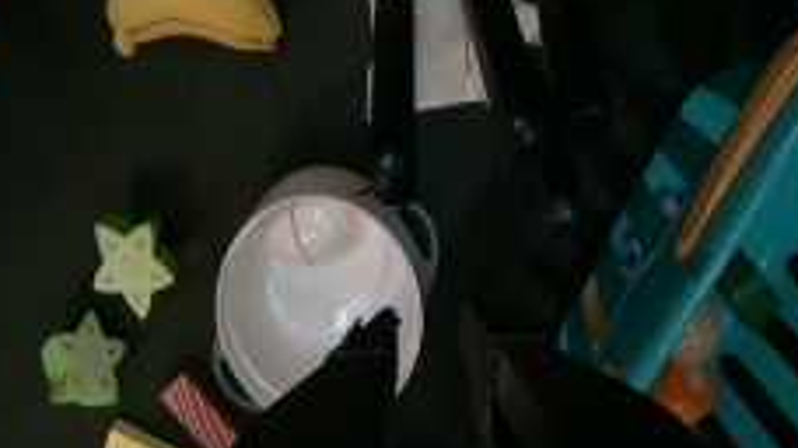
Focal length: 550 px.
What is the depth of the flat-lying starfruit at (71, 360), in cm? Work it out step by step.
Actual size: about 4.8 cm
Endpoints: (43, 360), (120, 360)
Size in pixels = 120 - 43 = 77 px
Depth = focal length * actual size / size in pixels = 550 * 4.8 / 77 = 34.3 cm
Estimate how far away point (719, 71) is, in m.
0.293
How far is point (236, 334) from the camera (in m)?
0.310
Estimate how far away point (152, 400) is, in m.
0.375
